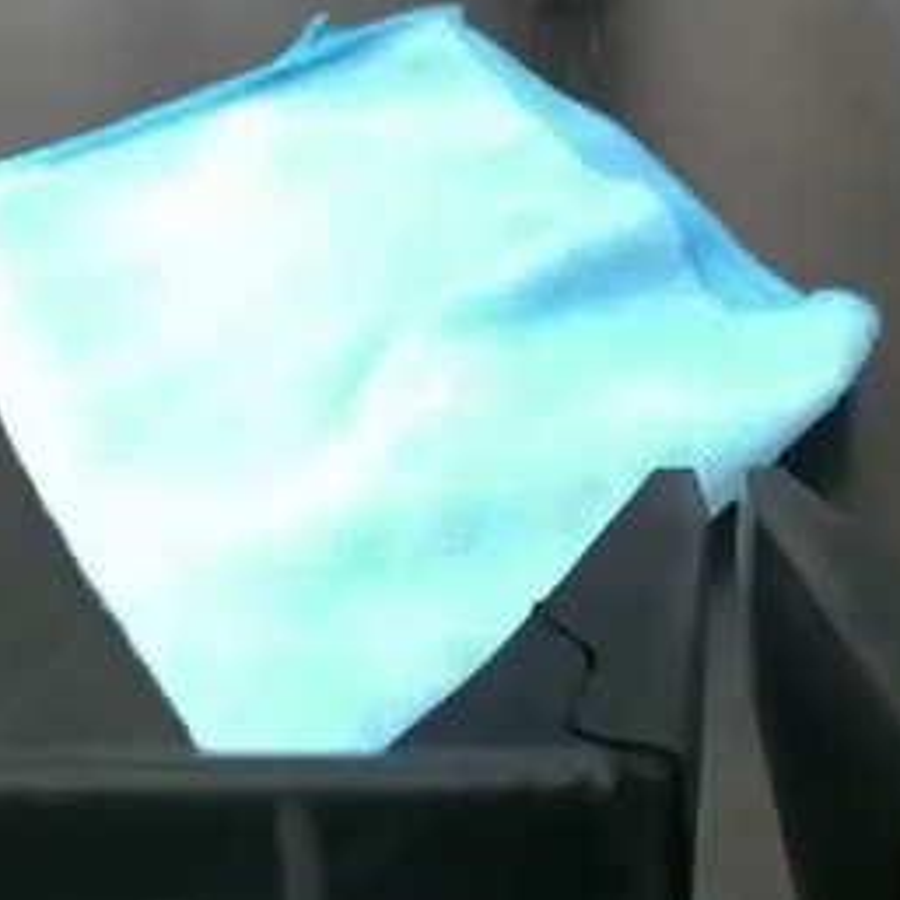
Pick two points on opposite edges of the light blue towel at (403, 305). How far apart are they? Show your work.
Physical size ≈ 15.9 cm
Edges: (64, 529), (643, 148)
Apparent size = √((643 - 64)² + (529 - 148)²) = 693 px
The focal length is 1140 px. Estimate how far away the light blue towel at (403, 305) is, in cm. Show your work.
Distance from the camera = focal length · physical size / apparent size = 1140 · 15.9 / 693 = 26.2 cm
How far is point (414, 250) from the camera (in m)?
0.268
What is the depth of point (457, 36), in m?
0.328
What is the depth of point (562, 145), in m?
0.288
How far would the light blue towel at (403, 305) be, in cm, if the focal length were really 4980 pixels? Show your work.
Distance from the camera = focal length · physical size / apparent size = 4980 · 15.9 / 693 = 114.3 cm
